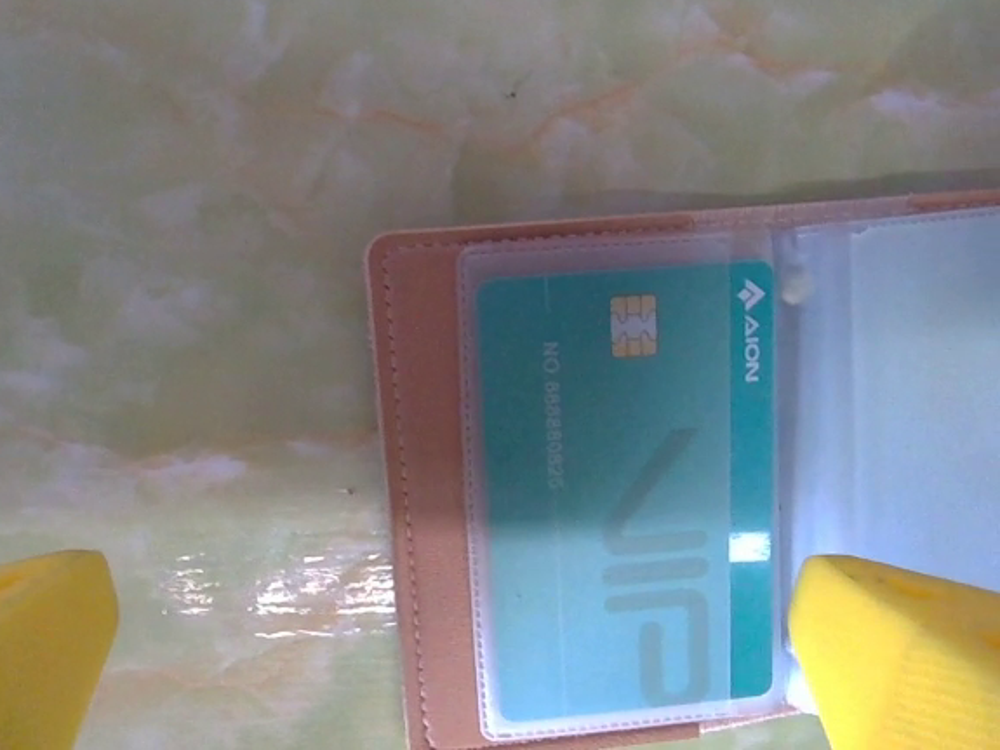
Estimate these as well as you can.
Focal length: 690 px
Would a 30 millimetres slot accommodate the teal card widthwise? Answer: No.
